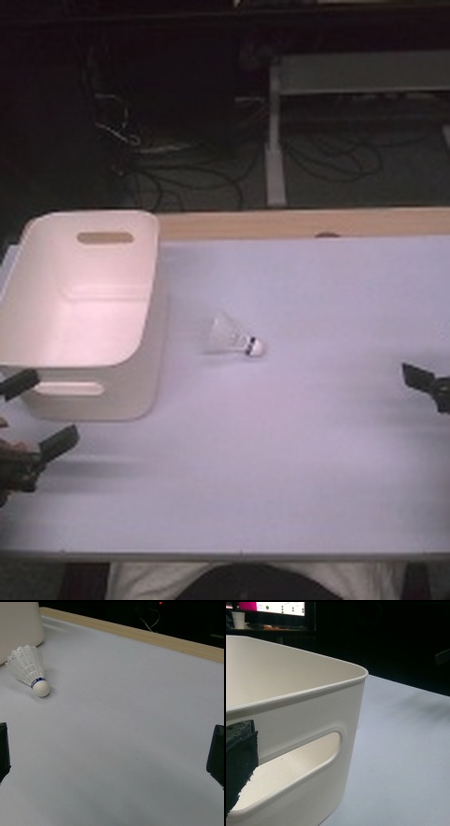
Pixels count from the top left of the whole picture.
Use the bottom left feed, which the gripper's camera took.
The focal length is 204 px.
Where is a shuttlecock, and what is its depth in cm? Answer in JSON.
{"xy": [30, 672], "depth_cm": 30.8}
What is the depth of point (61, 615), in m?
0.589
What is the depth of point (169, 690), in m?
0.293
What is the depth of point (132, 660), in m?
0.362
